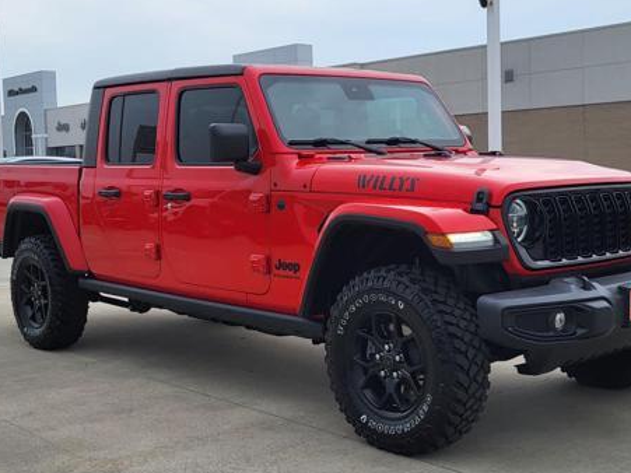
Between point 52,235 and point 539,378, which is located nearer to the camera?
point 539,378

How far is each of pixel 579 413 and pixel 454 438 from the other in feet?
3.88

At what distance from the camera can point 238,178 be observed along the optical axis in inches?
203

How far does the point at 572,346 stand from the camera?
3978mm

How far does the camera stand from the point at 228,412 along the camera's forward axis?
5162 mm

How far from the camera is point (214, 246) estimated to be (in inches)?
210

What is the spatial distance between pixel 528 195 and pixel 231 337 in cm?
374

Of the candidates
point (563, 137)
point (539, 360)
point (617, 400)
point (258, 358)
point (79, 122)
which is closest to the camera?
point (539, 360)

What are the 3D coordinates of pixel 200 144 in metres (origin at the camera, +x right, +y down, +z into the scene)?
(-0.71, -0.57, 5.57)

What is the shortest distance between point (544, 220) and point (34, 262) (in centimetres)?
419

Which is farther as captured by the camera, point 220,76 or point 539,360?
point 220,76

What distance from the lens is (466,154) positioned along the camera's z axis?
5595mm

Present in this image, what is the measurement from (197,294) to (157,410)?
758 millimetres

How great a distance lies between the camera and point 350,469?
13.6 ft

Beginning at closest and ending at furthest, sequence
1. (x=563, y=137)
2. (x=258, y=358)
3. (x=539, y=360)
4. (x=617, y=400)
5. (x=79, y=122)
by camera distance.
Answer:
(x=539, y=360) < (x=617, y=400) < (x=258, y=358) < (x=563, y=137) < (x=79, y=122)

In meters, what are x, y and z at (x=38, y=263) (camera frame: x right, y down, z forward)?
(-2.09, 0.21, 6.82)

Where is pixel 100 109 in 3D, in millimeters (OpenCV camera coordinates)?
(-1554, -914, 6515)

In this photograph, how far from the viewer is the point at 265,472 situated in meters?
4.13

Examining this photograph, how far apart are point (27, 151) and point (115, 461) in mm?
69686

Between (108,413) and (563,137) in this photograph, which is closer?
(108,413)

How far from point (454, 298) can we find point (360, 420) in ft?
2.64

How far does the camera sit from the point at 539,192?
4.20 m

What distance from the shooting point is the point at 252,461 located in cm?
429
